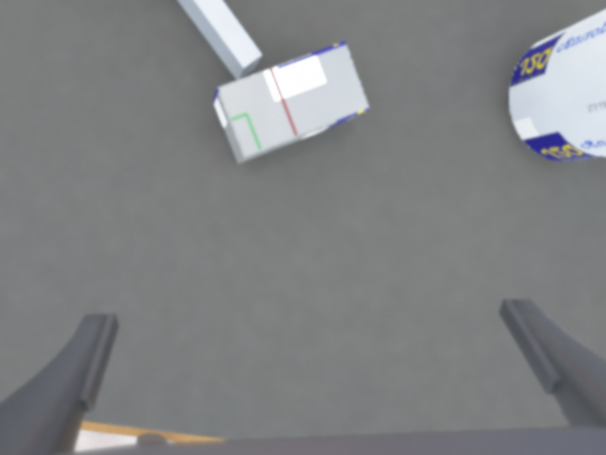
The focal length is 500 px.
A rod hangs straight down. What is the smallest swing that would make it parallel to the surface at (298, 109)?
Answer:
90°
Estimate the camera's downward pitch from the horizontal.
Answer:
76°
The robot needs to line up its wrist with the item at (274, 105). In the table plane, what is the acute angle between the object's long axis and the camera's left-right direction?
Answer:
22°
